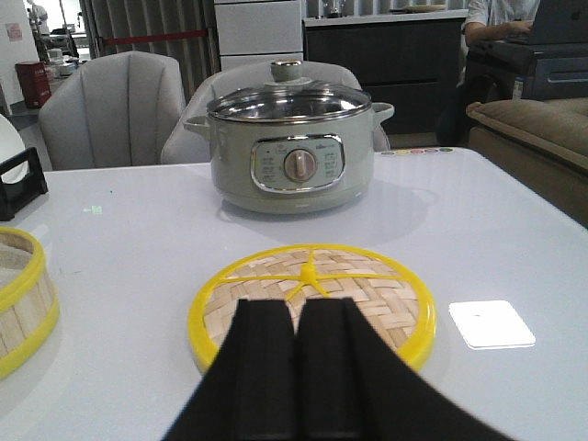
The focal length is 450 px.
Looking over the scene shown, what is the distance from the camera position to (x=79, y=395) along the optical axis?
1.149 ft

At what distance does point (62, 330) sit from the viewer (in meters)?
0.42

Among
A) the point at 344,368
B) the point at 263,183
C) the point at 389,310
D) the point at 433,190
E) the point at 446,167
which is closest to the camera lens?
the point at 344,368

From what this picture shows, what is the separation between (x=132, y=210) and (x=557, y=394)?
572 millimetres

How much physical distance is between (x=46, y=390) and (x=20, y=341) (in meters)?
0.06

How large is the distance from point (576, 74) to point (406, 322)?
1.78 metres

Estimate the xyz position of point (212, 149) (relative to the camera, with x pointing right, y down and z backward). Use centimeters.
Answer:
(-10.9, -8.4, -62.8)

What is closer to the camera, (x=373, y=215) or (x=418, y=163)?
(x=373, y=215)

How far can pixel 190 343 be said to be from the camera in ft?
1.31

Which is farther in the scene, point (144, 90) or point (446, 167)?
point (144, 90)

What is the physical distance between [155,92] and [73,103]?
268mm

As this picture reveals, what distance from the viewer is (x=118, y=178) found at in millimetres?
818

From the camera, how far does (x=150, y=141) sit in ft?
4.86

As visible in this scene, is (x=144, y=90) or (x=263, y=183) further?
(x=144, y=90)

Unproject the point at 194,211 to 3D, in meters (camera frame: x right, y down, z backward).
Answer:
(-0.143, 0.003, -0.666)

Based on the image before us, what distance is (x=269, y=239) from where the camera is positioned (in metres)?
0.57

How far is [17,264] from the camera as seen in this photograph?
474 millimetres

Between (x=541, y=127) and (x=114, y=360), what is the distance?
4.417 feet

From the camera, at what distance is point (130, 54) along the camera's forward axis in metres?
1.49

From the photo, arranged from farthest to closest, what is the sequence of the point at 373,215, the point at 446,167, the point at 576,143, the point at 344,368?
the point at 576,143 → the point at 446,167 → the point at 373,215 → the point at 344,368

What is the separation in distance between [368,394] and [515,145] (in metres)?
1.53

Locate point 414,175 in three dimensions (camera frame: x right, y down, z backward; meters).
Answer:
(0.209, -0.059, -0.768)

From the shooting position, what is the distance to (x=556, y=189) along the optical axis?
1236 millimetres
